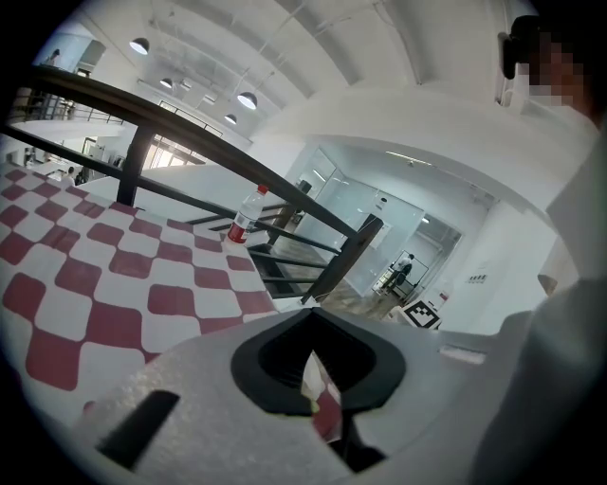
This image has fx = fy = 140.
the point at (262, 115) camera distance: 4.266 metres
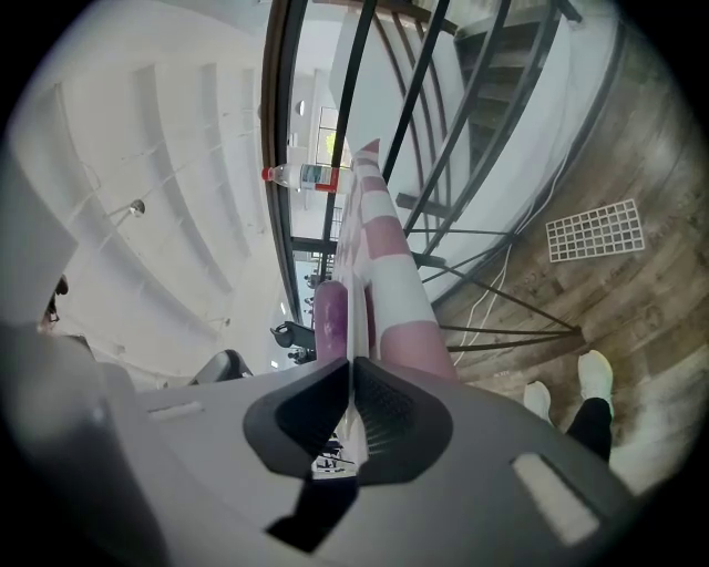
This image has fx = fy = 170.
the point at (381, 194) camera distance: 0.237 metres
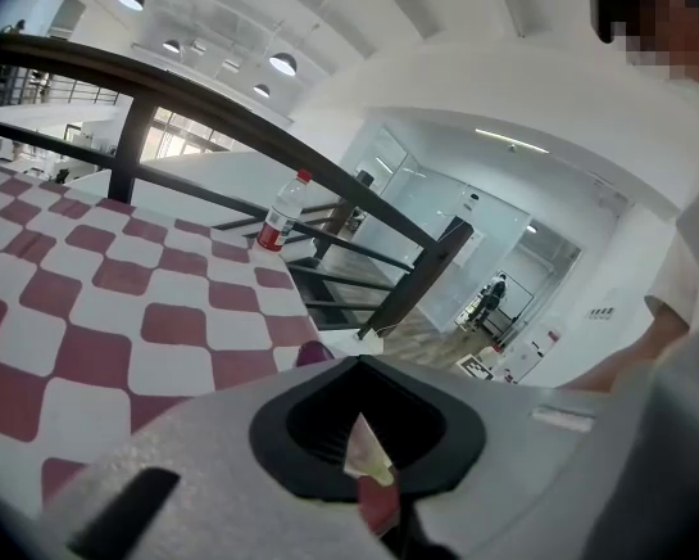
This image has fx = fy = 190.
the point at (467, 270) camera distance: 3.081 metres
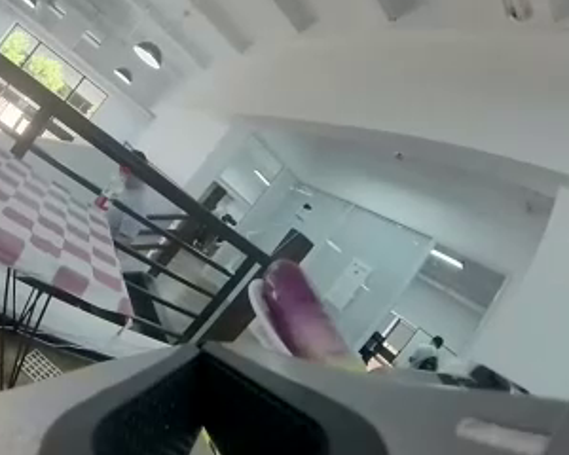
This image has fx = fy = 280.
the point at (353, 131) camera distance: 2.473 metres
